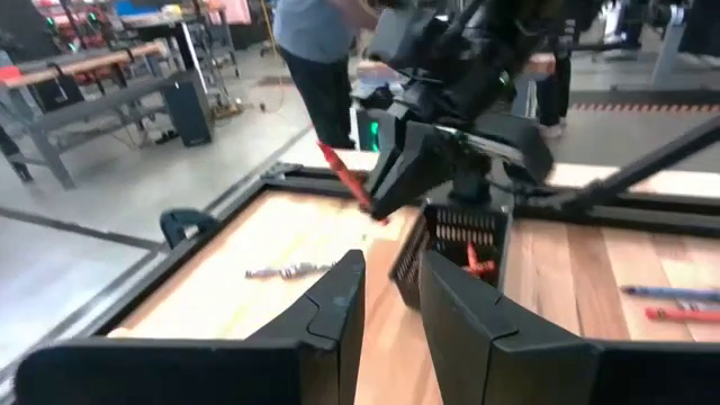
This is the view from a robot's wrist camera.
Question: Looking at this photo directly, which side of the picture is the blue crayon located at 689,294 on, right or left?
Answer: Right.

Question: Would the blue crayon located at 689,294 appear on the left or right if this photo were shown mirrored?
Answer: Left.

